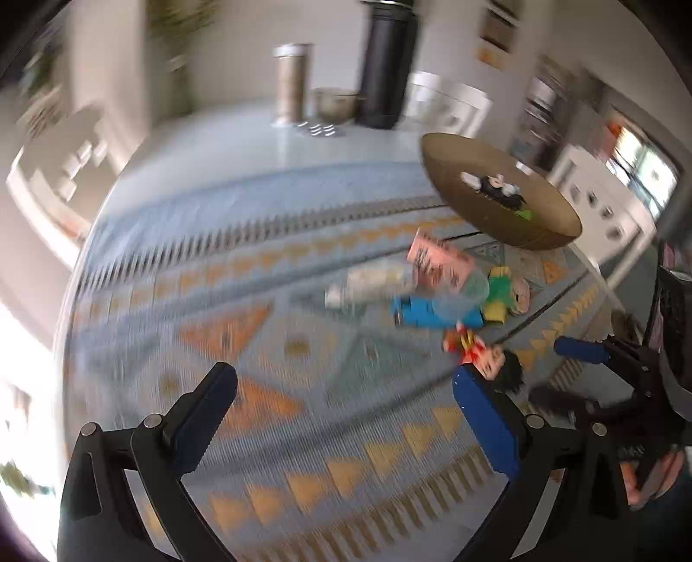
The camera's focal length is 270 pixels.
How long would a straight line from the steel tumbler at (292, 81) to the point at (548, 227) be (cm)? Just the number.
53.8

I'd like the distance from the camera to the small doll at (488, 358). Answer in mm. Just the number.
167

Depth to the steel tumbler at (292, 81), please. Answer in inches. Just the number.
16.2

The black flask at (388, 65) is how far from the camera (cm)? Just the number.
40.6

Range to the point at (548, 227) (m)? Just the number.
0.307

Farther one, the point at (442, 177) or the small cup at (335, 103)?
small cup at (335, 103)

